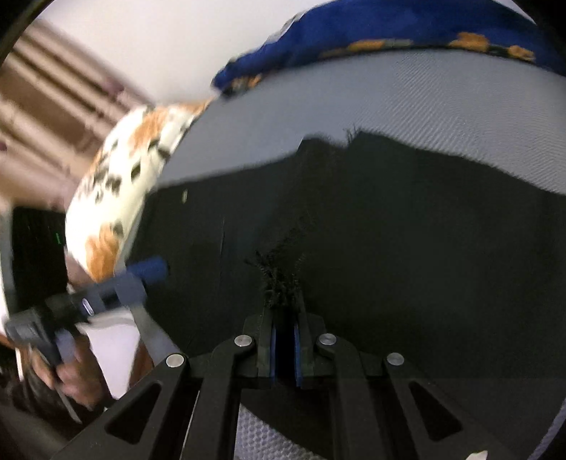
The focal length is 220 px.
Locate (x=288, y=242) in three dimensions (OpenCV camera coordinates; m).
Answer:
(0.005, 0.010, 0.169)

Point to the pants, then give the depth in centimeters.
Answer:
(409,230), 11.7 centimeters

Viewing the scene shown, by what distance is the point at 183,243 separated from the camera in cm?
24.6

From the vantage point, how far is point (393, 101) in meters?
0.194

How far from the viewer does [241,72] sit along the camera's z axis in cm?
41.4

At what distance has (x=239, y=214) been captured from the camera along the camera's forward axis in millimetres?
220

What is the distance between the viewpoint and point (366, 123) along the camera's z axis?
201mm

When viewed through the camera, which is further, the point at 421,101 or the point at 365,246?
the point at 421,101

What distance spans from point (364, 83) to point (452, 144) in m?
0.160

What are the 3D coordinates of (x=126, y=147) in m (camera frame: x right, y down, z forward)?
(-0.494, -0.269, 0.538)

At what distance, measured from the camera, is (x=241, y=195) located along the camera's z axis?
0.235 meters

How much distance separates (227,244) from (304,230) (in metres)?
0.085

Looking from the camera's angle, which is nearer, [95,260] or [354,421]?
[354,421]

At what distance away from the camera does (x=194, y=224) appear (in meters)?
0.252

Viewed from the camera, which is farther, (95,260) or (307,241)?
(95,260)

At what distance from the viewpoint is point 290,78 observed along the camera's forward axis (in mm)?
357

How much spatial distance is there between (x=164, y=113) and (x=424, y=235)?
28.80 inches

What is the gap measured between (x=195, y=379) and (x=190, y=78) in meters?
0.835
